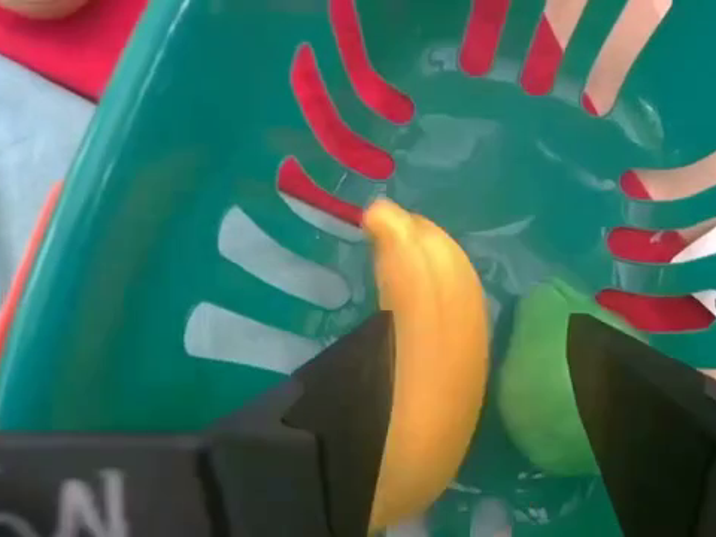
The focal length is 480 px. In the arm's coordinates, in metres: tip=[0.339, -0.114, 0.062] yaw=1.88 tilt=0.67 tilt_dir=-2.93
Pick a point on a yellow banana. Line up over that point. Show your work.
Yellow banana: at (427, 351)
Spot straight below the gripper: (463, 361)
Offset right in the picture ≈ -0.011 m
Offset up in the picture ≈ 0.002 m
Picture right, in the arm's axes = (cos(yaw), sin(yaw)) = (cos(1.88), sin(1.88)) = (-0.304, 0.953)
Picture up, in the arm's axes = (-sin(yaw), cos(yaw)) = (-0.953, -0.304)
Move = offset right × picture right + offset up × picture up = -0.011 × (-0.304, 0.953) + 0.002 × (-0.953, -0.304) = (0.001, -0.011) m
Target = tip + move = (0.339, -0.114) + (0.001, -0.011) = (0.340, -0.125) m
Distance to move = √(0.001² + (-0.011)²) = 0.011 m
Lined up to begin with (within 0.02 m)? 0.011 < 0.02, so yes
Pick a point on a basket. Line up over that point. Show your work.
Basket: at (136, 224)
Spot straight below the gripper: (463, 361)
Offset right in the picture ≈ -0.069 m
Offset up in the picture ≈ 0.019 m
Picture right, in the arm's axes = (cos(yaw), sin(yaw)) = (cos(1.88), sin(1.88)) = (-0.304, 0.953)
Picture up, in the arm's axes = (-sin(yaw), cos(yaw)) = (-0.953, -0.304)
Move = offset right × picture right + offset up × picture up = -0.069 × (-0.304, 0.953) + 0.019 × (-0.953, -0.304) = (0.003, -0.072) m
Target = tip + move = (0.339, -0.114) + (0.003, -0.072) = (0.342, -0.186) m
Distance to move = √(0.003² + (-0.072)²) = 0.072 m
Lined up to begin with (within 0.02 m)? 0.072 ≥ 0.02, so no
